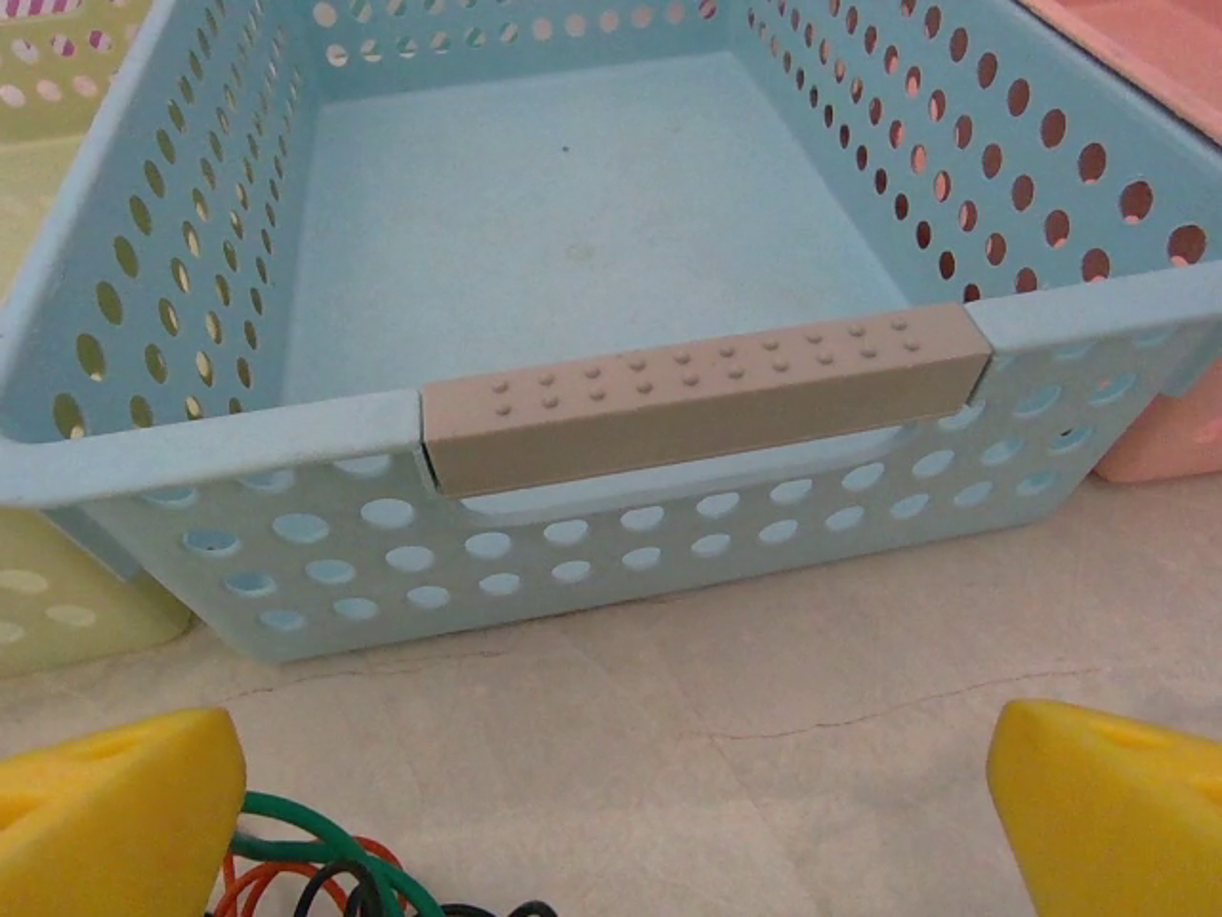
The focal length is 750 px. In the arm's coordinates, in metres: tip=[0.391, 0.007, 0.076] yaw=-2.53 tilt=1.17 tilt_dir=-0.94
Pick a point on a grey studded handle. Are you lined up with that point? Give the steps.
Grey studded handle: pixel (703, 394)
Spot straight below the gripper: (627, 866)
Error right in the picture ≈ 0.013 m
Error up in the picture ≈ 0.042 m
Picture right, in the arm's axes = (cos(yaw), sin(yaw)) = (cos(-2.53), sin(-2.53)) = (-0.819, -0.574)
Picture up, in the arm's axes = (-sin(yaw), cos(yaw)) = (0.574, -0.819)
Move = error right × picture right + error up × picture up = 0.013 × (-0.819, -0.574) + 0.042 × (0.574, -0.819) = (0.013, -0.042) m
Goal = tip + move = (0.391, 0.007) + (0.013, -0.042) = (0.404, -0.035) m
Length of the move = √(0.013² + (-0.042)²) = 0.044 m
Lined up (within 0.02 m)? 0.044 ≥ 0.02, so no
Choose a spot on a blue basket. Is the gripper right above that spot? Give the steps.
Blue basket: pixel (249, 547)
Spot straight below the gripper: (627, 866)
Error right in the picture ≈ -0.062 m
Error up in the picture ≈ 0.039 m
Picture right, in the arm's axes = (cos(yaw), sin(yaw)) = (cos(-2.53), sin(-2.53)) = (-0.819, -0.574)
Picture up, in the arm's axes = (-sin(yaw), cos(yaw)) = (0.574, -0.819)
Move = error right × picture right + error up × picture up = -0.062 × (-0.819, -0.574) + 0.039 × (0.574, -0.819) = (0.073, 0.004) m
Goal = tip + move = (0.391, 0.007) + (0.073, 0.004) = (0.464, 0.011) m
Length of the move = √(0.073² + 0.004²) = 0.073 m
Lined up (within 0.02 m)? 0.073 ≥ 0.02, so no
